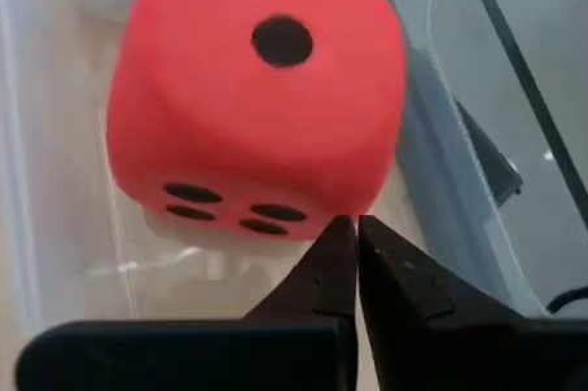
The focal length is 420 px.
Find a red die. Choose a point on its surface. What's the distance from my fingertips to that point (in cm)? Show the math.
Where the fingertips would meet: pixel (357, 231), depth ≈ 10.9 cm
Red die: pixel (255, 106), depth ≈ 11.1 cm
Ahead = object depth - fingertip depth = 11.1 - 10.9 = 0.2 cm
Right of the fingertips ≈ -2.7 cm
Down from the fingertips ≈ -3.3 cm
Total distance = √(ahead² + right² + down²) = √(0.2² + (-2.7)² + (-3.3)²) = 4.3 cm
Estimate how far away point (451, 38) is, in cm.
149.7
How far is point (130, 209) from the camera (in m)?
0.170
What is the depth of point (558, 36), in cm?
167.0
